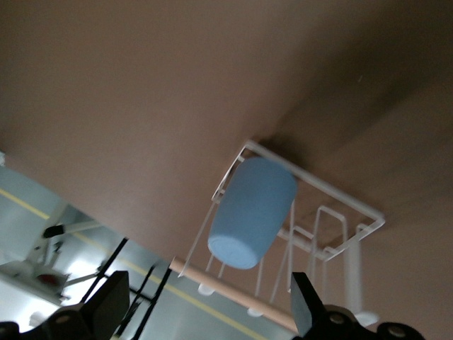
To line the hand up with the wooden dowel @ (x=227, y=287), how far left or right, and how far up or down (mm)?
9 right / 68 down

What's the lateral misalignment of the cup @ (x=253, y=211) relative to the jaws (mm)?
34 right

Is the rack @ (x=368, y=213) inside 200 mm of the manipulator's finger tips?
No.

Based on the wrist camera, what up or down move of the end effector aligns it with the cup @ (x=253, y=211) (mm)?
16 up

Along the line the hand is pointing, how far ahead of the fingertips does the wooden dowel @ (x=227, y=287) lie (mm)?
116

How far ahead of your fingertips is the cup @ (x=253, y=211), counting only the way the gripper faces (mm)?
103

